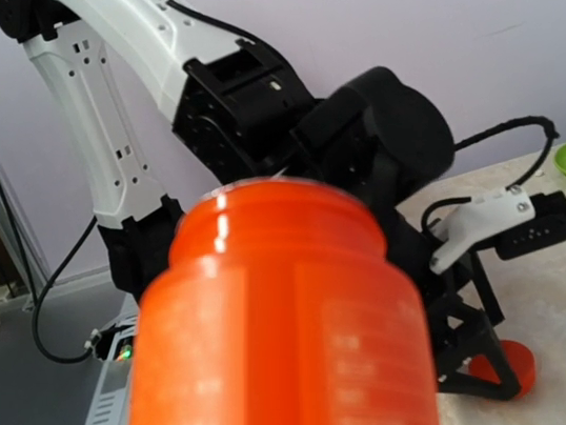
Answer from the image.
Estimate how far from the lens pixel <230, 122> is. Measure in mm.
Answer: The camera is 314mm from pixel <230, 122>.
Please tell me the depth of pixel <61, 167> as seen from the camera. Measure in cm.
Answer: Roughly 73.2cm.
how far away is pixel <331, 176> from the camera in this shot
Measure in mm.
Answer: 297mm, roughly.
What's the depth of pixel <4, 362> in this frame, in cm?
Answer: Roughly 62.6cm from the viewpoint.
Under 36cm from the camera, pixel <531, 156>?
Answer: No
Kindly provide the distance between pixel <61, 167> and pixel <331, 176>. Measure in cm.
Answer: Best guess: 55.5cm.
